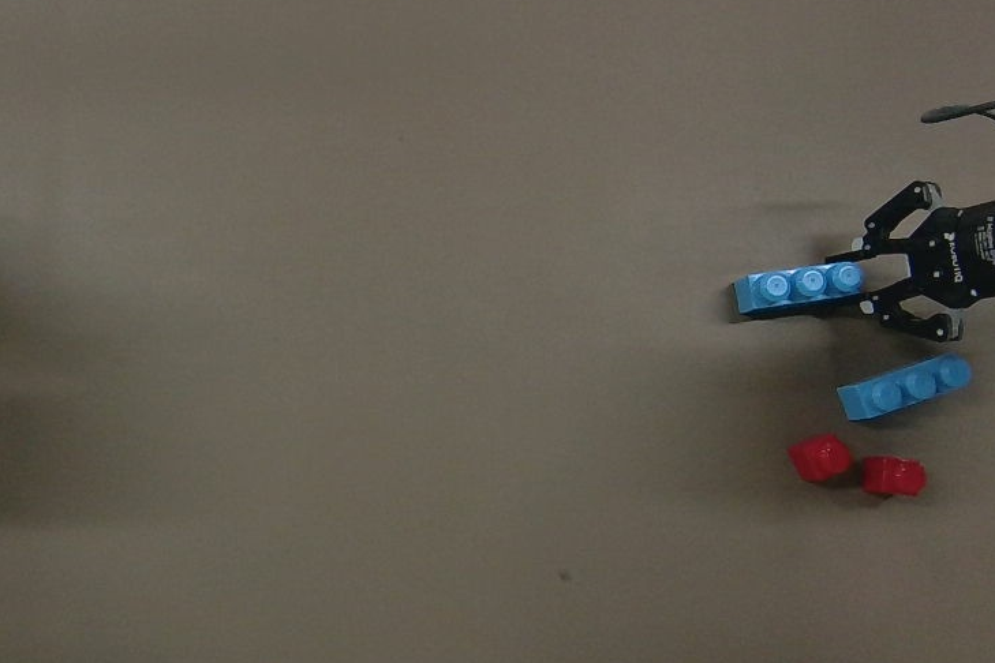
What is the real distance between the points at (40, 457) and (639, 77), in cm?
65.9
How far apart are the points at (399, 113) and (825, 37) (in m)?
0.41
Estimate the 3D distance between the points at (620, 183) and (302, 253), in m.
0.30
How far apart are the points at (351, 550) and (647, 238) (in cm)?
39.7
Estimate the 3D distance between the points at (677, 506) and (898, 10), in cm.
51.9
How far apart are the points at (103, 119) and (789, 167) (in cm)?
64.8
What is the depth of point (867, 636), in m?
0.83
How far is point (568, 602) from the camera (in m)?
0.84
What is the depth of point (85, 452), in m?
0.85
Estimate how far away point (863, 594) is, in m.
0.84
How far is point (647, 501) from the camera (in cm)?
84.3
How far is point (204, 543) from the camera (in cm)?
84.1
